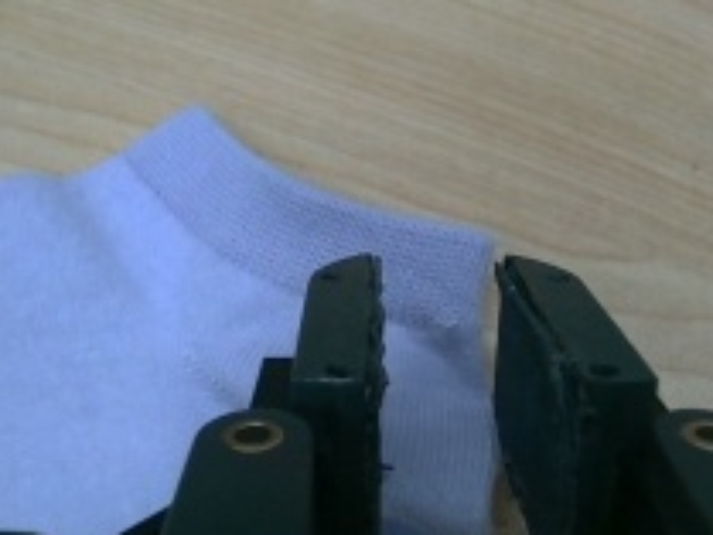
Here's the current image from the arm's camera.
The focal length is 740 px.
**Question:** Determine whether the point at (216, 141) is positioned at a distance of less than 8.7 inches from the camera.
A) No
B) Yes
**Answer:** B

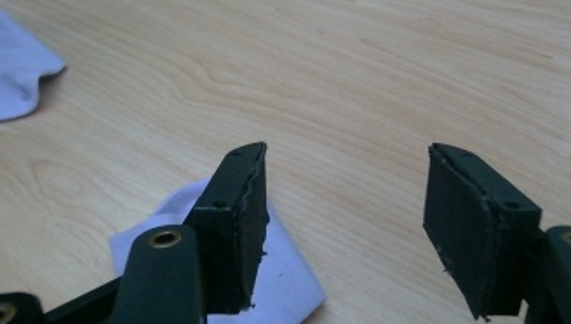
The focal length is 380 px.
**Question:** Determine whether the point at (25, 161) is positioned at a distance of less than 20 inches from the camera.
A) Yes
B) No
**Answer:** A

